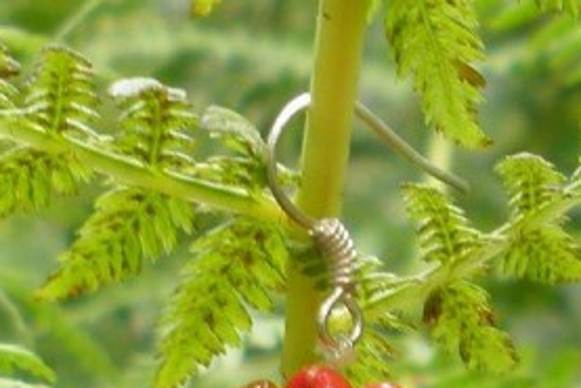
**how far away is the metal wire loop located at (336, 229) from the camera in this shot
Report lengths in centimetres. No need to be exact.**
14

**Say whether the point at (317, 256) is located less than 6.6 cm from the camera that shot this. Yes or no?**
No.

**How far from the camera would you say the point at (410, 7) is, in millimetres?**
132

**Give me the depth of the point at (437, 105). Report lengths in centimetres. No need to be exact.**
13

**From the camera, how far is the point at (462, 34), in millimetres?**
132

